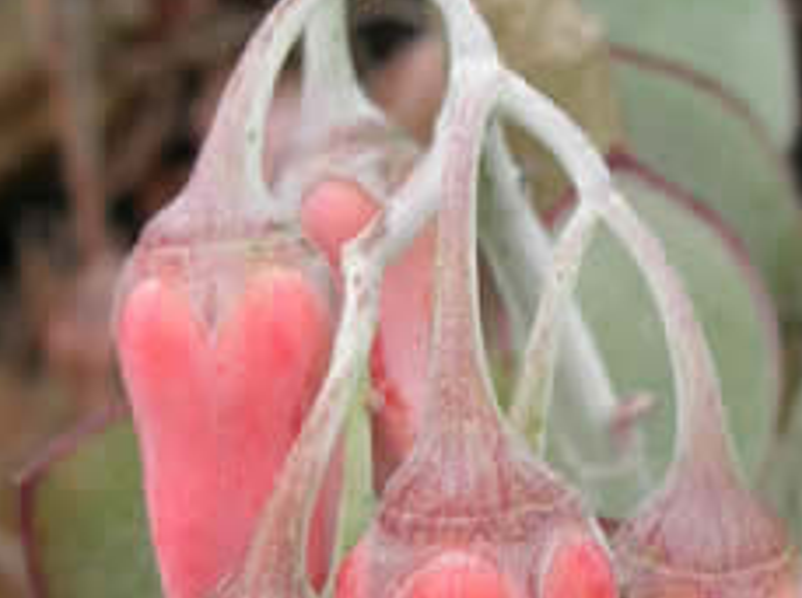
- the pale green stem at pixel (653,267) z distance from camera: 12.5 cm
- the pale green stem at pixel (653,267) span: 1.6 cm
